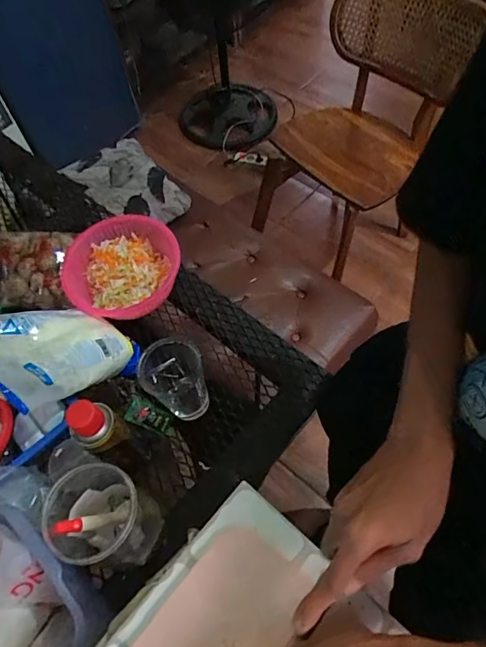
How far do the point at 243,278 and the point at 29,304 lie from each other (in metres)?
0.640

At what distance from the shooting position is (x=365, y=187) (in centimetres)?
130.8

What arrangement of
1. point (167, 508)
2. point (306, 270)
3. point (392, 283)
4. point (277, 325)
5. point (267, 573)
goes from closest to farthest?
point (267, 573) → point (167, 508) → point (277, 325) → point (306, 270) → point (392, 283)

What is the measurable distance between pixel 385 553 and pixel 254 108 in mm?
2120

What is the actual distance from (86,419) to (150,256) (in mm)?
372

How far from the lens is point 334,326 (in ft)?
3.581

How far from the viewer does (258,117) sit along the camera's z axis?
2.085 meters

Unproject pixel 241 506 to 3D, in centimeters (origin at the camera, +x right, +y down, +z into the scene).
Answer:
(-0.1, 17.4, 41.5)

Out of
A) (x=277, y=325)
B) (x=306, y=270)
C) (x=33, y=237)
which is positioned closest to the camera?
(x=33, y=237)

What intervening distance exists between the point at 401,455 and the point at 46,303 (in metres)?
0.609

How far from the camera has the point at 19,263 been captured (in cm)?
73.9

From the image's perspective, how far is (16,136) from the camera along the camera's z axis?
1.562 meters

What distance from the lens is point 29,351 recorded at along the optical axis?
0.570 meters

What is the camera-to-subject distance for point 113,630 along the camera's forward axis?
1.251 ft

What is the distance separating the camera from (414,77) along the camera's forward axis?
1.225 meters

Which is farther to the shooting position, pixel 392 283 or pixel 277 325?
pixel 392 283

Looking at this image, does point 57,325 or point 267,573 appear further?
point 57,325

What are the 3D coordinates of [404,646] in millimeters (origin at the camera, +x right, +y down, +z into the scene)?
(111, 221, 299)

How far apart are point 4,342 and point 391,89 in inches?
61.42

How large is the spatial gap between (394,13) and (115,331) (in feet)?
3.937

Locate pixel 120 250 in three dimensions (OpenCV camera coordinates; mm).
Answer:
(-211, -125, 751)

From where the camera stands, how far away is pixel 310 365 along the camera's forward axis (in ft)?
2.215

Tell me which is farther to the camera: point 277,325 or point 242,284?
point 242,284
